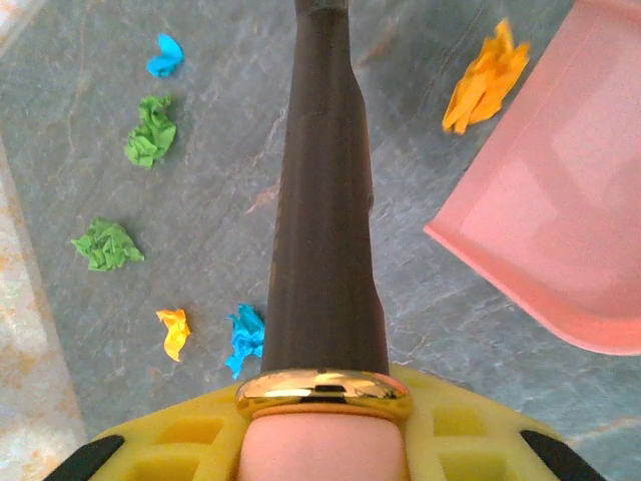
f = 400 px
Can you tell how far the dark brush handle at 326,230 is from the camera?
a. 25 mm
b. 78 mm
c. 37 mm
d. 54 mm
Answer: b
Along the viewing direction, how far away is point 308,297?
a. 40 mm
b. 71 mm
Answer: b
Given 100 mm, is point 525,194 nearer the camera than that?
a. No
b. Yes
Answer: a
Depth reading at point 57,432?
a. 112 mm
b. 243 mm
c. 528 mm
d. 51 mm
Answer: c
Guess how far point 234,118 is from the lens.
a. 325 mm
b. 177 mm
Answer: a
